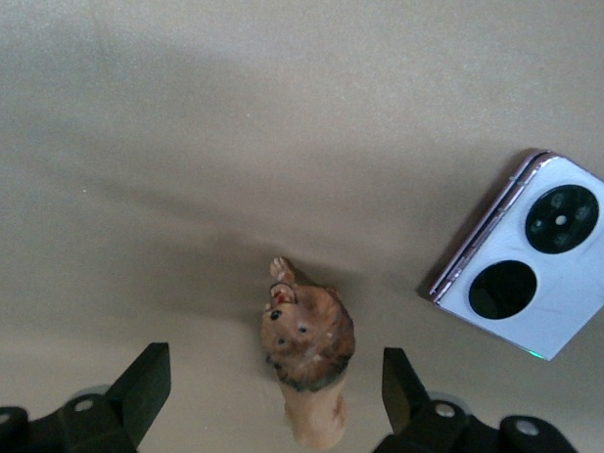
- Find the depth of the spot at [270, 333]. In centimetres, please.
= 12.1
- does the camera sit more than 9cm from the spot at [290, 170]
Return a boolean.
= True
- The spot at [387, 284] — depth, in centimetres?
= 18.7
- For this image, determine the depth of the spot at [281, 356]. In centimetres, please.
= 12.1
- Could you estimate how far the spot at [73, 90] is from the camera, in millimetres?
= 152
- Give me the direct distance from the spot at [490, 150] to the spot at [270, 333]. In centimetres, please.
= 12.3
